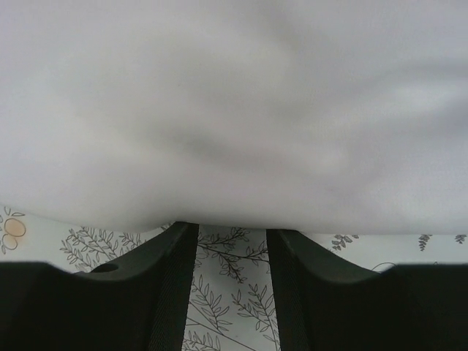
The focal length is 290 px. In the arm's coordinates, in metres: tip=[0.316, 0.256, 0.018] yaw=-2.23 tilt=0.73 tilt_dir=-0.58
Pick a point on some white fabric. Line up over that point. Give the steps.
White fabric: at (308, 116)
Going straight down, the gripper lands at: (231, 215)
Offset right in the picture ≈ 0.037 m
Offset up in the picture ≈ 0.050 m
Picture right, in the arm's axes = (cos(yaw), sin(yaw)) = (cos(-2.23), sin(-2.23)) = (-0.612, -0.790)
Picture up, in the arm's axes = (-sin(yaw), cos(yaw)) = (0.790, -0.612)
Move = offset right × picture right + offset up × picture up = 0.037 × (-0.612, -0.790) + 0.050 × (0.790, -0.612) = (0.017, -0.060) m
Goal = tip + move = (0.316, 0.256) + (0.017, -0.060) = (0.333, 0.196) m
Length of the move = √(0.017² + (-0.060)²) = 0.062 m
Lined up before the move (within 0.02 m)? 0.062 ≥ 0.02, so no
